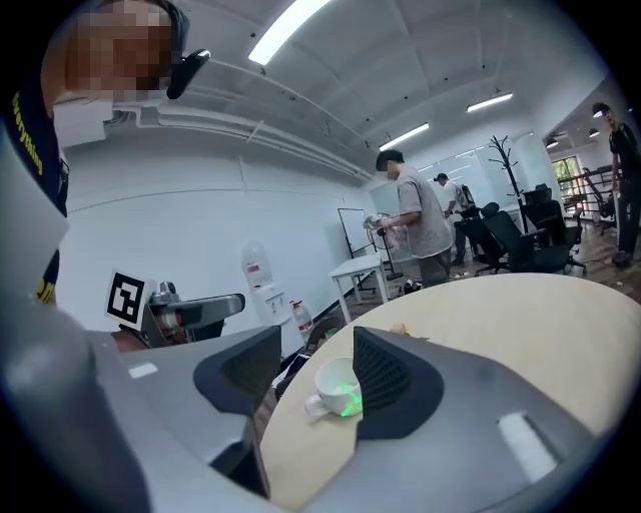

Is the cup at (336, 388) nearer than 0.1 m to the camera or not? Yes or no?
no
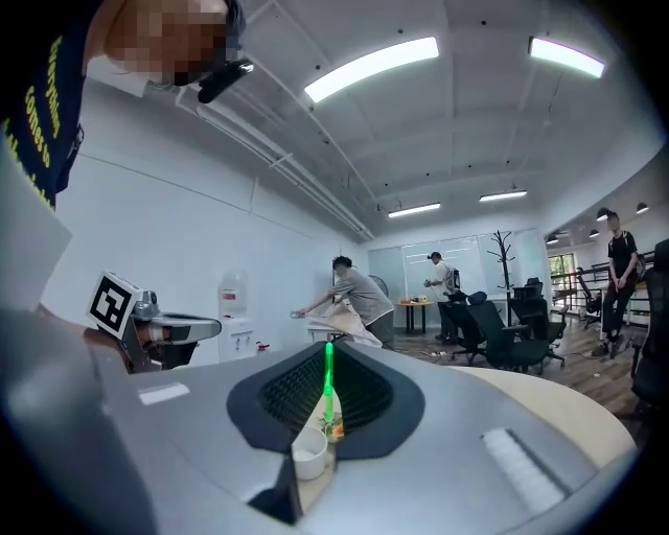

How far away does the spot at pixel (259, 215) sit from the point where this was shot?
Around 2.01 m.
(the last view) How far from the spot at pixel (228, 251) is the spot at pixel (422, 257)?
Close to 4.51 m.
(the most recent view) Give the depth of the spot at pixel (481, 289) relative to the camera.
About 3.29 m from the camera.
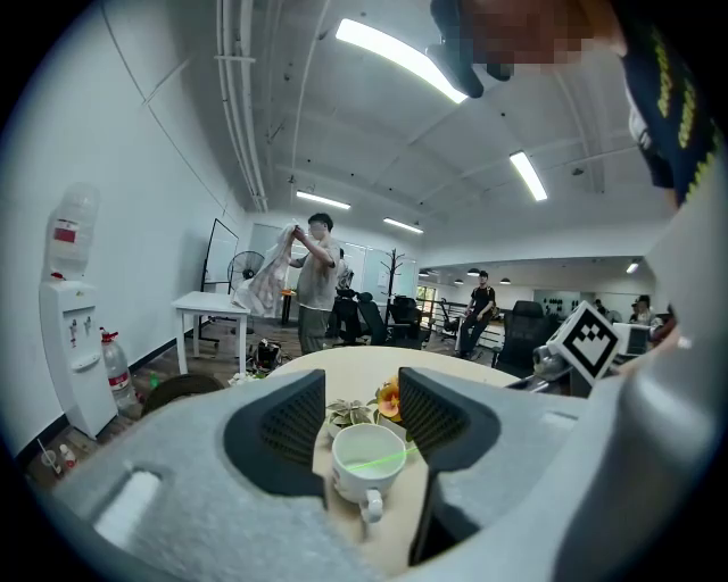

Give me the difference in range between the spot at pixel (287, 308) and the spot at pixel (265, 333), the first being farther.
It's 1.06 m deeper.
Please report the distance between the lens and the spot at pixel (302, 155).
3.01 m from the camera.
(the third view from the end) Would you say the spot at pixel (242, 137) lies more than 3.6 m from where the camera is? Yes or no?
no
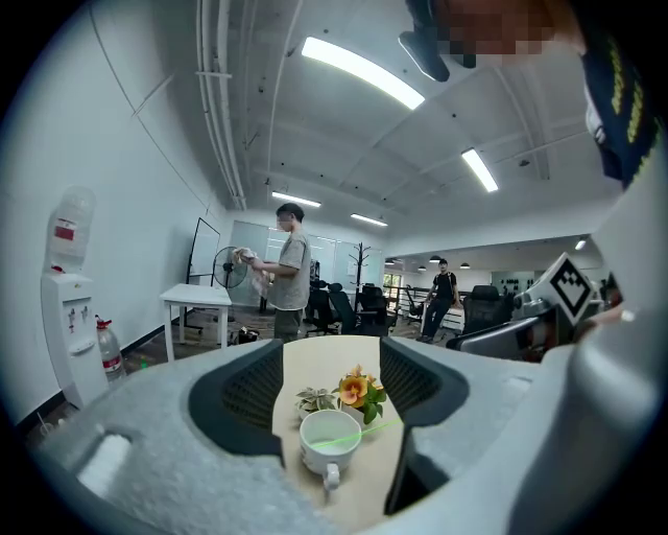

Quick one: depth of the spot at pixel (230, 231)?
Close to 3.87 m.
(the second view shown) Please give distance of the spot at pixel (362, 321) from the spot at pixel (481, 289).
Best guess: 3.96 m.
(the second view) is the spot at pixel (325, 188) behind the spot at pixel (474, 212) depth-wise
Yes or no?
no
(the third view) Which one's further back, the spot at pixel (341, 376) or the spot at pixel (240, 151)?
The spot at pixel (240, 151), it's more distant.
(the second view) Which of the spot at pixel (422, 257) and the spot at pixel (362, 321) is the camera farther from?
The spot at pixel (422, 257) is more distant.
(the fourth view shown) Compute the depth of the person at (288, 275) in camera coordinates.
I'd estimate 1.20 m.
